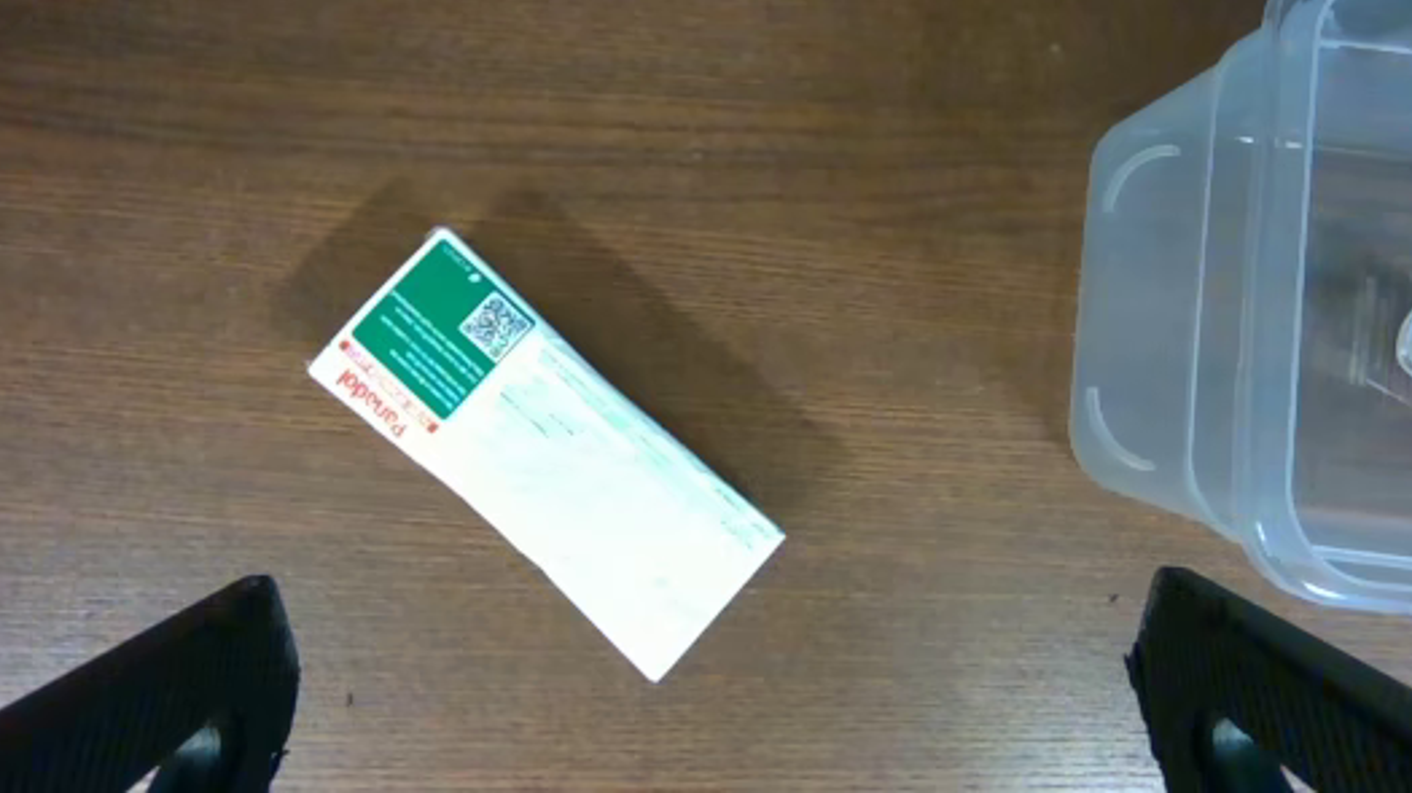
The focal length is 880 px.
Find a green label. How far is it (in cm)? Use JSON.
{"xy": [442, 326], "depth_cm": 22.2}
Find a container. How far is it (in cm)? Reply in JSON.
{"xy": [1351, 173], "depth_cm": 27.5}
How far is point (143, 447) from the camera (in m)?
0.242
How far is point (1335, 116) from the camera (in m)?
0.242
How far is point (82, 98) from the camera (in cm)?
24.7
